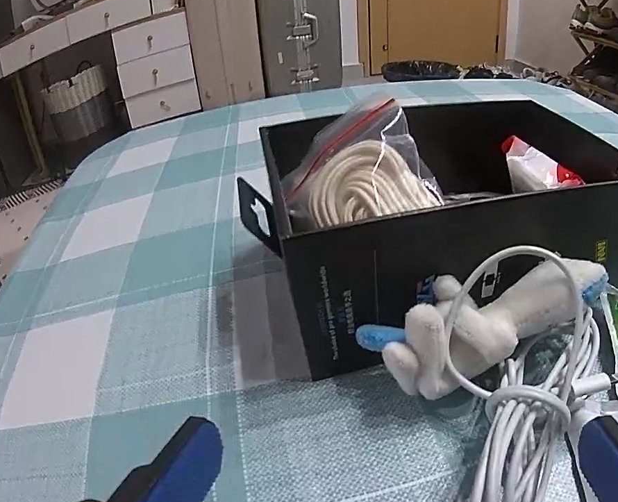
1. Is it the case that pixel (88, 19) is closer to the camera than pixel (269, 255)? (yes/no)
no
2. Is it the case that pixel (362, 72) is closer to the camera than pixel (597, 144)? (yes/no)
no
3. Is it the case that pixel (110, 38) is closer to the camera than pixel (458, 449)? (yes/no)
no
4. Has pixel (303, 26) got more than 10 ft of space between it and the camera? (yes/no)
no
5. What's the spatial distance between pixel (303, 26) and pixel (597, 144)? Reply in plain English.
Around 5.6 ft.
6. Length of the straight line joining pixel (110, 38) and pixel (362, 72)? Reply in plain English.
That's roughly 4.5 ft.
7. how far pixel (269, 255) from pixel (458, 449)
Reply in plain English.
Approximately 0.5 ft.
